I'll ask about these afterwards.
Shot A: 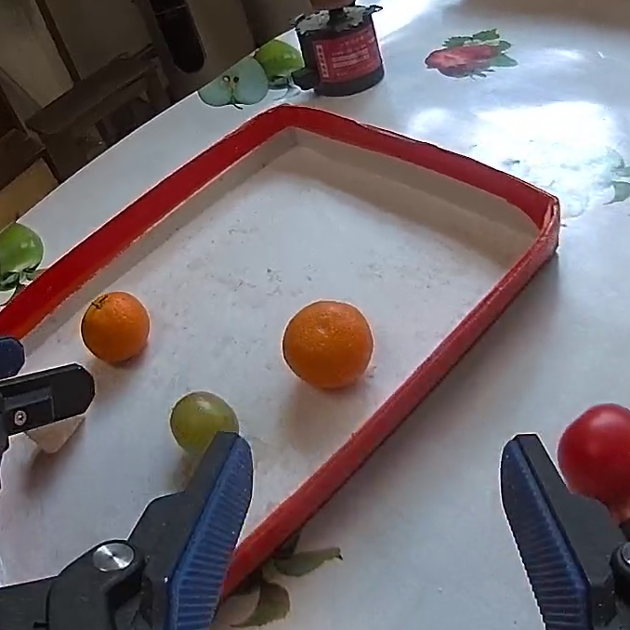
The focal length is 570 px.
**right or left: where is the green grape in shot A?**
left

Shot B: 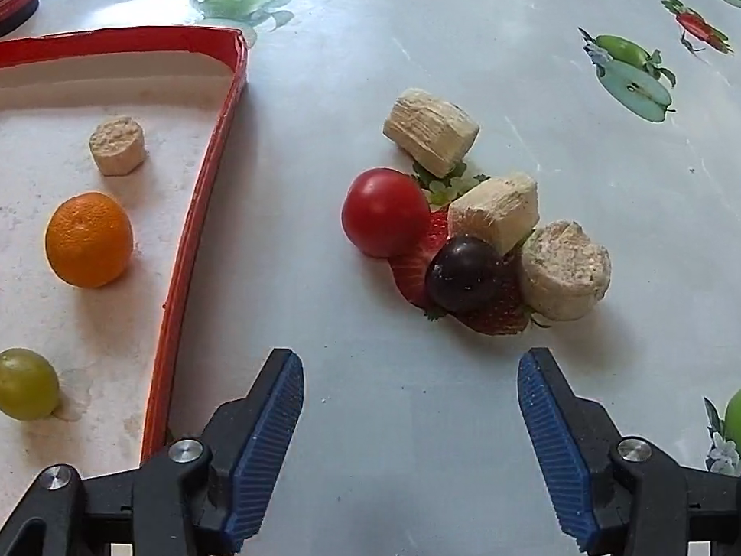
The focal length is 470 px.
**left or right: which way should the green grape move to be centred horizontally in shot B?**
right

